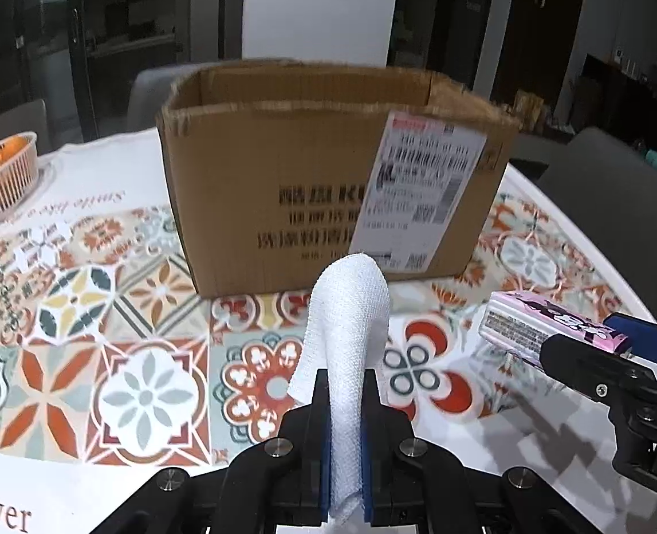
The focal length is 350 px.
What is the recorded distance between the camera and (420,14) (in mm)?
2795

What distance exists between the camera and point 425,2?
266.6 centimetres

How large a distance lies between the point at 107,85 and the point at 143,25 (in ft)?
2.301

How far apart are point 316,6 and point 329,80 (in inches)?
44.67

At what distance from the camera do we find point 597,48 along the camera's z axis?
5.925ft

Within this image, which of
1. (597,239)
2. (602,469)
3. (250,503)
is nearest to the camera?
(250,503)

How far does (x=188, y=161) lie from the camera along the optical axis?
0.182m

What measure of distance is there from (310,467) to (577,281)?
0.371 meters

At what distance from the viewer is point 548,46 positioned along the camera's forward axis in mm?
1834

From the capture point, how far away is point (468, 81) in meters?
2.419

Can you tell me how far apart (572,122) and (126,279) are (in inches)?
116.33

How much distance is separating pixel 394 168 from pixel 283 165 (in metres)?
0.069

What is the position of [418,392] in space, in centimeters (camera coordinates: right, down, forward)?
(5.9, 8.2, 21.5)

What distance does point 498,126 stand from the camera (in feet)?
0.659

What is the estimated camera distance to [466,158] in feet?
0.705

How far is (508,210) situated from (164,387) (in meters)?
0.424

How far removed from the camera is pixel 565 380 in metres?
0.111

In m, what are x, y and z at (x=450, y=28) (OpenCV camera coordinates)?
(1.065, -2.187, 2.527)

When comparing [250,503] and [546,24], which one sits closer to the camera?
[250,503]

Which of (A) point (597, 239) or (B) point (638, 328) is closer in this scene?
(B) point (638, 328)

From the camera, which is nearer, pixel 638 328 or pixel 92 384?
pixel 638 328

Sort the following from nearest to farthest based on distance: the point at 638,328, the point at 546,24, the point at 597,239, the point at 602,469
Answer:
1. the point at 638,328
2. the point at 602,469
3. the point at 597,239
4. the point at 546,24

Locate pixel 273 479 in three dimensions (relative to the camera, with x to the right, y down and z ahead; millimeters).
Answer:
(-12, 46, 65)
